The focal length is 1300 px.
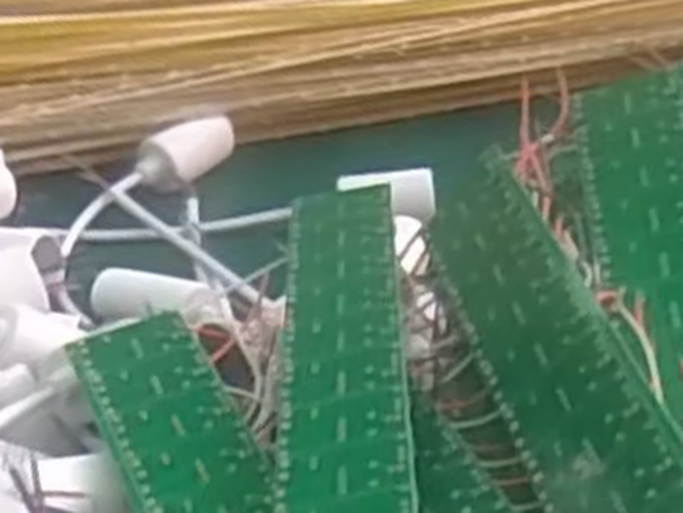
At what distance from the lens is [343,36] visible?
0.684m

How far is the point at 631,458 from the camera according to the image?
0.292 m

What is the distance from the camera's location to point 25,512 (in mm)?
336

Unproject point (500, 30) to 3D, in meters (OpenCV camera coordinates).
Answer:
(0.087, -0.123, 0.711)

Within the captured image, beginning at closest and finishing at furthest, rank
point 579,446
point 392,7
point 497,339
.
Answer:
1. point 579,446
2. point 497,339
3. point 392,7

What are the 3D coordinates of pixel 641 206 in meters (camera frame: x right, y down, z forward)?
(0.087, -0.014, 0.380)

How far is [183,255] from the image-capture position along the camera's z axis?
562 mm

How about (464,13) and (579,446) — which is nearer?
(579,446)

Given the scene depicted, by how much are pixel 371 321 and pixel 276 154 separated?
288mm

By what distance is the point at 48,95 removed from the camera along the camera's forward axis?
2.013ft

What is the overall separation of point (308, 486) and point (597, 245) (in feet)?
0.372

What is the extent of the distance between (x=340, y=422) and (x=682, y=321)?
9.4 cm

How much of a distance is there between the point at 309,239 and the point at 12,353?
0.108 metres

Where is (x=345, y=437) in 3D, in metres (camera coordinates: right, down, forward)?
(0.001, 0.047, 0.336)

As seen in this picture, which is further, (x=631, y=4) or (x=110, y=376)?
(x=631, y=4)

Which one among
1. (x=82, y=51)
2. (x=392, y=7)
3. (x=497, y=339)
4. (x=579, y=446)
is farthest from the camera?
(x=392, y=7)

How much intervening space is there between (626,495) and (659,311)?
75 millimetres

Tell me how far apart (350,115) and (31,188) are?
16.6cm

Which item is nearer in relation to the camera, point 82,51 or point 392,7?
point 82,51

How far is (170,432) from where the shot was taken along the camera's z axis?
36.8 centimetres

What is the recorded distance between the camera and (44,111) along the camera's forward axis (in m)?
0.603

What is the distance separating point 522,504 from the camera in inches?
12.34

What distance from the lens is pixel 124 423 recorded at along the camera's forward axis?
1.217 feet
